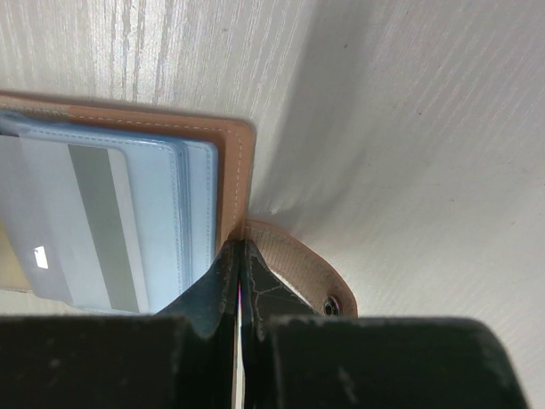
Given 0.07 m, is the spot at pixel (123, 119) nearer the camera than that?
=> No
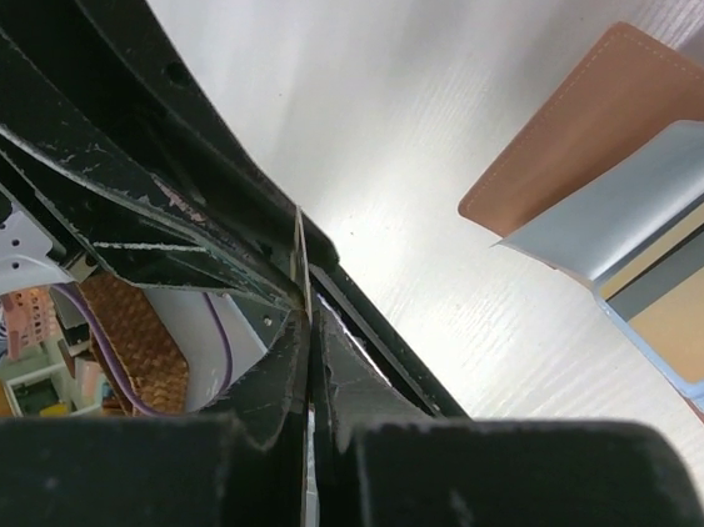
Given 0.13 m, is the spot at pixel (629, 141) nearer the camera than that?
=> No
